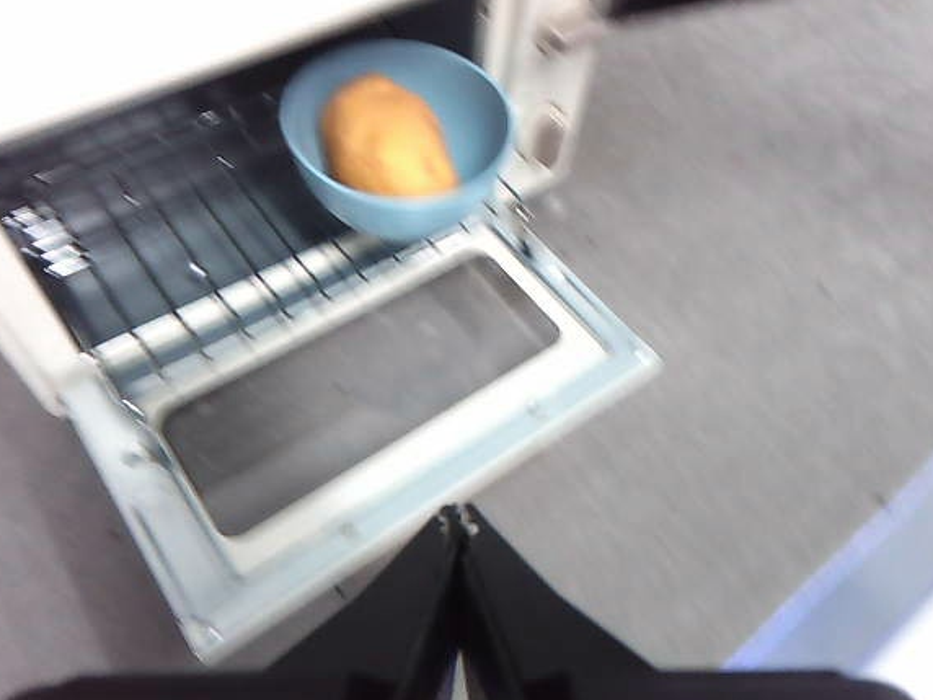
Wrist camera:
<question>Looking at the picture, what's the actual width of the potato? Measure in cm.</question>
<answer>6.6 centimeters</answer>
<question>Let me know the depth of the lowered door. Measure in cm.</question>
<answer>39.0 centimeters</answer>
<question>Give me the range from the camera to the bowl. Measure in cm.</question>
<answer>38.4 centimeters</answer>
